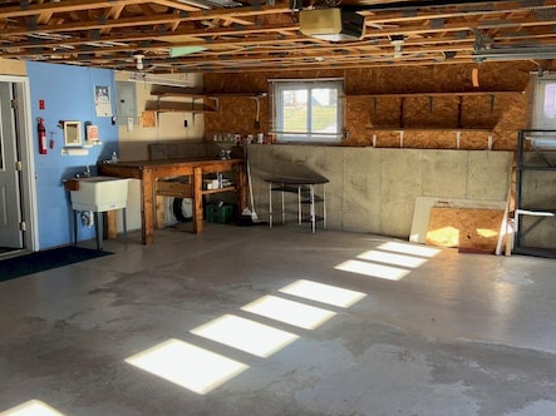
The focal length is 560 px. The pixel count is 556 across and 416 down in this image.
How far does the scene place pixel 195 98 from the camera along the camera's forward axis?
9186 millimetres

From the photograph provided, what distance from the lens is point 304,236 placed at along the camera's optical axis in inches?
311

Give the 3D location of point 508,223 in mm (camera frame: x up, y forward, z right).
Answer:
(-196, 6886, 2887)

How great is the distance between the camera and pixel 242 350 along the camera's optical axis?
158 inches

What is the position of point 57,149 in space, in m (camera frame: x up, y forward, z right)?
(0.72, 7.16, -2.72)

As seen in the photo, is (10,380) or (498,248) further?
(498,248)

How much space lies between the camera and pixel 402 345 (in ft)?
13.3

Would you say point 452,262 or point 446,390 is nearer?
point 446,390

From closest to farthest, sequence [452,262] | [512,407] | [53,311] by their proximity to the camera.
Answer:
1. [512,407]
2. [53,311]
3. [452,262]

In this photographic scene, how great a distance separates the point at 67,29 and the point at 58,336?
8.02 feet

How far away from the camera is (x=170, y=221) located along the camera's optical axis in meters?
8.79

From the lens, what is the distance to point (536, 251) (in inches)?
267

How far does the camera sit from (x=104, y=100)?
771 centimetres

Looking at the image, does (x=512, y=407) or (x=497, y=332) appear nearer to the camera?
(x=512, y=407)

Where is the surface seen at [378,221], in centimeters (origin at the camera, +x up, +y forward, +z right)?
(-19, 800, 144)

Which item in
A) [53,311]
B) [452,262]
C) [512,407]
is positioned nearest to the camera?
[512,407]

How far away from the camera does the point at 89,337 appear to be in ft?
14.1

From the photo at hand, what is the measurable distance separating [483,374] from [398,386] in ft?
1.97

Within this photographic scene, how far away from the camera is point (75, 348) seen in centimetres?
411

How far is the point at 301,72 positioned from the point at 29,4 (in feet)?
16.6

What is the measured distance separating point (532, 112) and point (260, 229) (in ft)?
13.3

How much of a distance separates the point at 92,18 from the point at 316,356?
3164 millimetres

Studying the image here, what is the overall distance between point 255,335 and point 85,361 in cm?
119
